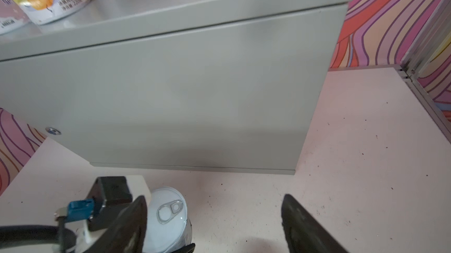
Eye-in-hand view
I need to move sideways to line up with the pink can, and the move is 0.259 m left.
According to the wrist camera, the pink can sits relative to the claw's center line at 0.079 m up.
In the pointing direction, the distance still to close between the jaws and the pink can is 0.184 m.
